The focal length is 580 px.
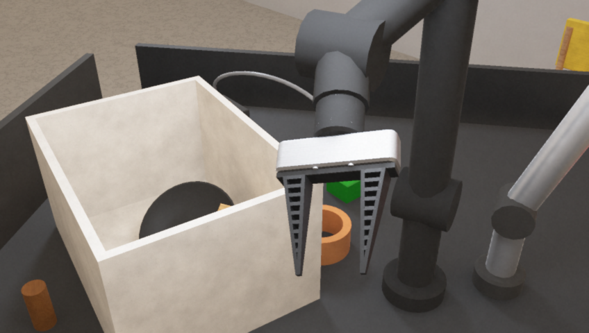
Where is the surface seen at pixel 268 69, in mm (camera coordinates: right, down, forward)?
(-64, -241, 1424)

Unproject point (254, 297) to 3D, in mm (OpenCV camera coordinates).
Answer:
(-56, 182, 803)

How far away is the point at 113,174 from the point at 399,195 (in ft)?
1.749

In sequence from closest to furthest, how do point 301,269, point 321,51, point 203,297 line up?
point 301,269 < point 321,51 < point 203,297

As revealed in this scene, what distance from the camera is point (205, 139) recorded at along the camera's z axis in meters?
1.083

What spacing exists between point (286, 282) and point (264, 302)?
41mm

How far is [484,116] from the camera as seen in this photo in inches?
54.83

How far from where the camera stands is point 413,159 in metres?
0.750

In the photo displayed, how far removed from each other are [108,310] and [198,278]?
4.41 inches

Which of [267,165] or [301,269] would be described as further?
[267,165]

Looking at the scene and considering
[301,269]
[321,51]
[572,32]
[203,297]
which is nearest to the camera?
[301,269]

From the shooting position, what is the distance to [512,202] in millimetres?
802

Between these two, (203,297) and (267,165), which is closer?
(203,297)

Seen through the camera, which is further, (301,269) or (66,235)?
(66,235)

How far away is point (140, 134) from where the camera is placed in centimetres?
103.1

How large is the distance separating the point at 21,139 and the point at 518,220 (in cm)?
96.2

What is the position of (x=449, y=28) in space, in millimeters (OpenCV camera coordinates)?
(168, -150, 624)

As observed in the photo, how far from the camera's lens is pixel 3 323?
846 millimetres

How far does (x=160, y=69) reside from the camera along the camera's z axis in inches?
58.18

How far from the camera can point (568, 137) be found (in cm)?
72.8

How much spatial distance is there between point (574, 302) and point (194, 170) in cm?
69.9

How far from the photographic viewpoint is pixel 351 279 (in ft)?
3.025

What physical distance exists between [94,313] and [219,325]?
20.8 centimetres
